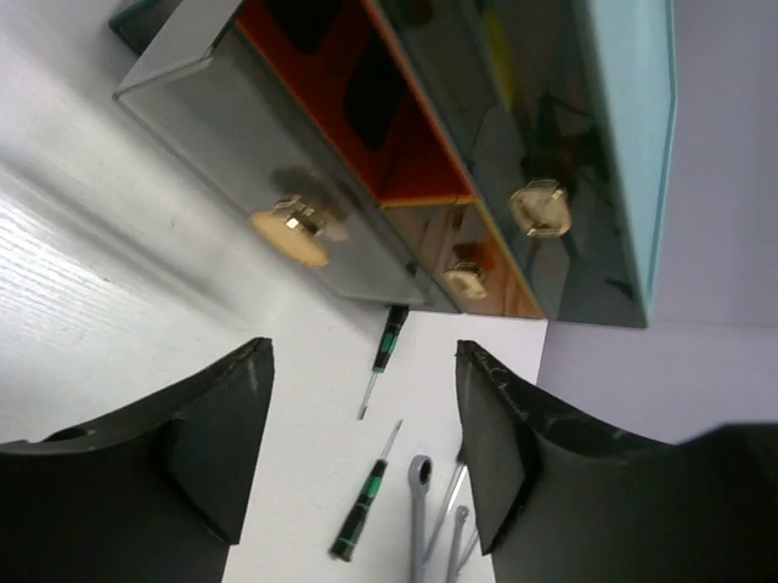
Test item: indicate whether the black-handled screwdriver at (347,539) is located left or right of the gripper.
Left
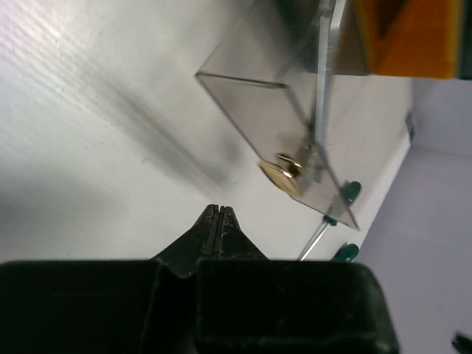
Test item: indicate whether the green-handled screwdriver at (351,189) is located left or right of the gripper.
Right
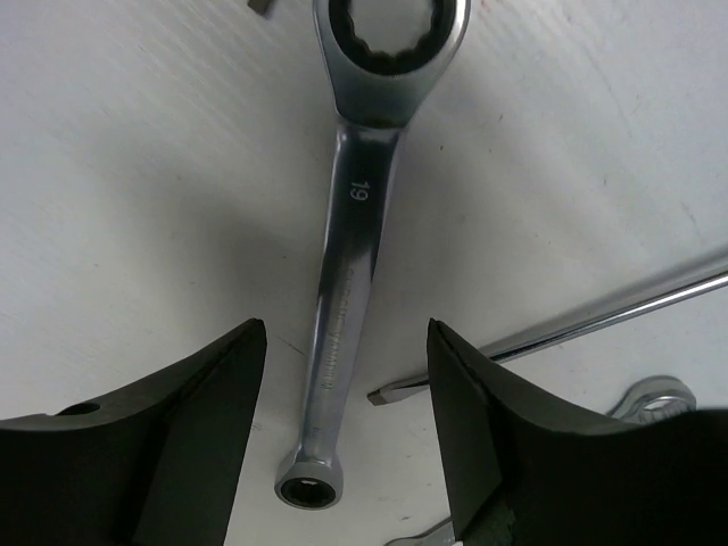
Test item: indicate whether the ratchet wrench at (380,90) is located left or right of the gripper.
Right
